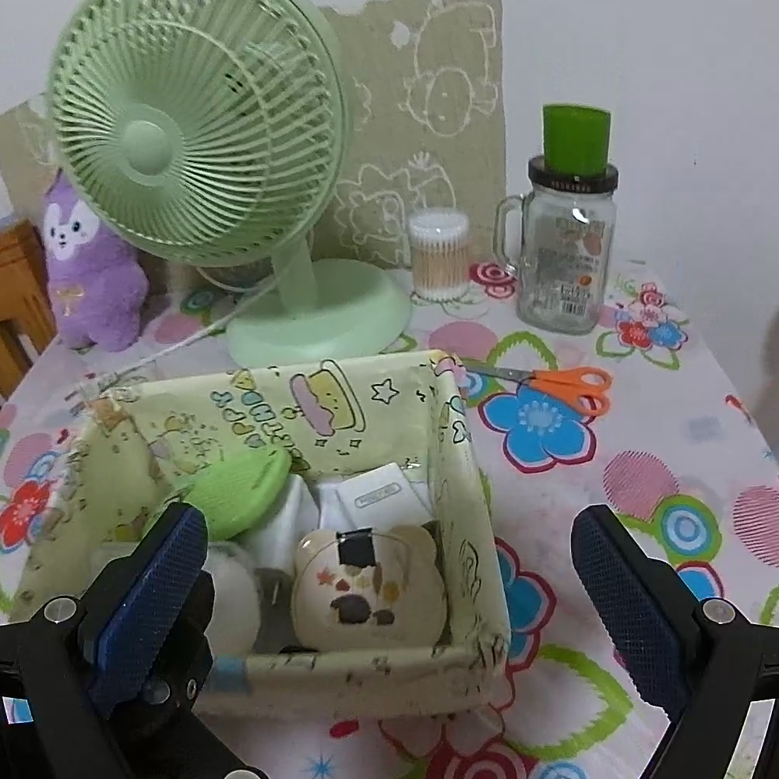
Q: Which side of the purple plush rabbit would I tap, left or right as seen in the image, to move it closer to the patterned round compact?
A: left
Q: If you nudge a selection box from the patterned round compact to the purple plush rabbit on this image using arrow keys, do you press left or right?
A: left
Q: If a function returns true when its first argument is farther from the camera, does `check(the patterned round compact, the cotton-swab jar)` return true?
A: no
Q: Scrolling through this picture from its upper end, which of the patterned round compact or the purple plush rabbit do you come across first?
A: the purple plush rabbit
